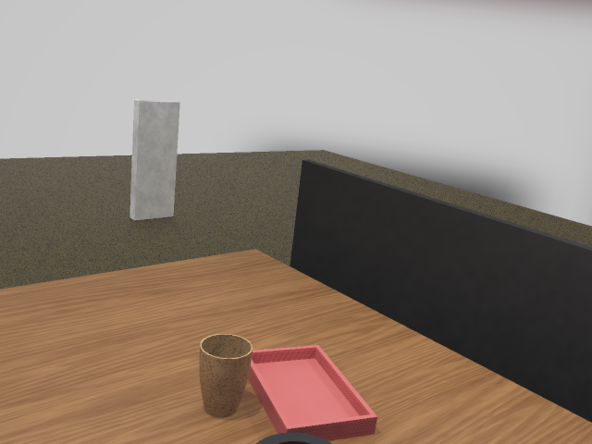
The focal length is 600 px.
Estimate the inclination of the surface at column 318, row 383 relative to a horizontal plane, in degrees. 0 degrees
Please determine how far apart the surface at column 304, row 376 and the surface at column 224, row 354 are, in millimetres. 129 mm
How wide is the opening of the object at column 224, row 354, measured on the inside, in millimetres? 57 mm
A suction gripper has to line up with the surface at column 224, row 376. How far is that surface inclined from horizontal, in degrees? 86 degrees
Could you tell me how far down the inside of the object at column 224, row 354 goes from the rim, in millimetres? 78 mm
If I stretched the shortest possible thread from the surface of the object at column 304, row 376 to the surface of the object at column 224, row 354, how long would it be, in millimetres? 25 mm
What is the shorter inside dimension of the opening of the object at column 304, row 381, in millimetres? 100 mm
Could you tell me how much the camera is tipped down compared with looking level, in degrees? 16 degrees
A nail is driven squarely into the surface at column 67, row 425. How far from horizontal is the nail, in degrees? 90 degrees
